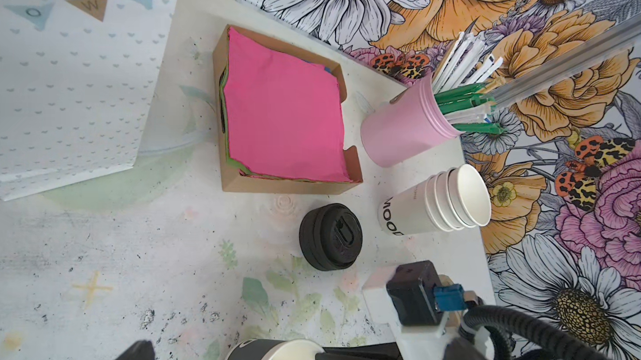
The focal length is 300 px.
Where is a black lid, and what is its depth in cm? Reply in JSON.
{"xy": [330, 236], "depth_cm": 41.3}
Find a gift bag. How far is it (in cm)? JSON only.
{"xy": [24, 70], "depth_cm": 15.5}
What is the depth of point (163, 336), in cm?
31.1
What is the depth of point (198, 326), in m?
0.331
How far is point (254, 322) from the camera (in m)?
0.367
